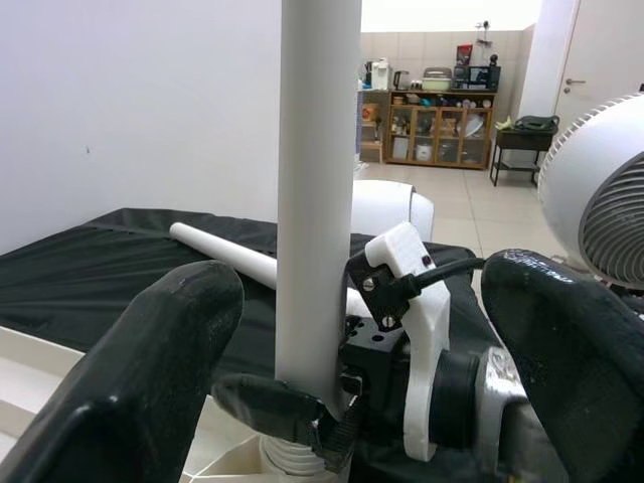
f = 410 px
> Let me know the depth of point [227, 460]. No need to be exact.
From where the picture was taken, point [227, 460] is about 9 inches away.
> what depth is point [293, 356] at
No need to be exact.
Point [293, 356] sits 8 inches from the camera.
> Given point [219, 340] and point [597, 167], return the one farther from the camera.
Out of point [219, 340] and point [597, 167], the one further from the camera is point [597, 167].
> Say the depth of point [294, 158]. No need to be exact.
The depth at point [294, 158] is 7 inches.
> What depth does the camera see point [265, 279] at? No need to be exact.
From the lens, point [265, 279] is about 18 inches away.
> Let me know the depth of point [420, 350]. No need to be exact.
From where the picture was taken, point [420, 350] is about 8 inches away.
